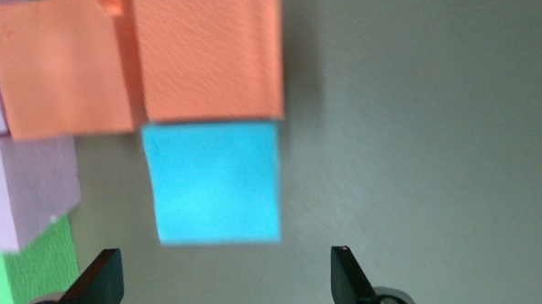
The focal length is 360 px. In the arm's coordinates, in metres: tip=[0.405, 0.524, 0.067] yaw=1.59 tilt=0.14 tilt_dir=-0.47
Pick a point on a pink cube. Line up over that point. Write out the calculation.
Pink cube: pixel (15, 187)
Spot straight below the gripper: (229, 243)
Offset right in the image ≈ -0.107 m
Offset up in the image ≈ 0.025 m
Image right, in the arm's axes = (cos(yaw), sin(yaw)) = (cos(1.59), sin(1.59)) = (-0.019, 1.000)
Image up, in the arm's axes = (-sin(yaw), cos(yaw)) = (-1.000, -0.019)
Move = offset right × image right + offset up × image up = -0.107 × (-0.019, 1.000) + 0.025 × (-1.000, -0.019) = (-0.023, -0.107) m
Target = tip + move = (0.405, 0.524) + (-0.023, -0.107) = (0.382, 0.417) m
Distance to move = √((-0.023)² + (-0.107)²) = 0.109 m
Lined up before moving (within 0.02 m)? 0.109 ≥ 0.02, so no
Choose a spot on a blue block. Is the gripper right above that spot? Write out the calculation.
Blue block: pixel (215, 170)
Spot straight below the gripper: (229, 243)
Offset right in the image ≈ -0.006 m
Offset up in the image ≈ 0.037 m
Image right, in the arm's axes = (cos(yaw), sin(yaw)) = (cos(1.59), sin(1.59)) = (-0.019, 1.000)
Image up, in the arm's axes = (-sin(yaw), cos(yaw)) = (-1.000, -0.019)
Move = offset right × image right + offset up × image up = -0.006 × (-0.019, 1.000) + 0.037 × (-1.000, -0.019) = (-0.037, -0.007) m
Target = tip + move = (0.405, 0.524) + (-0.037, -0.007) = (0.368, 0.517) m
Distance to move = √((-0.037)² + (-0.007)²) = 0.038 m
Lined up (within 0.02 m)? 0.038 ≥ 0.02, so no
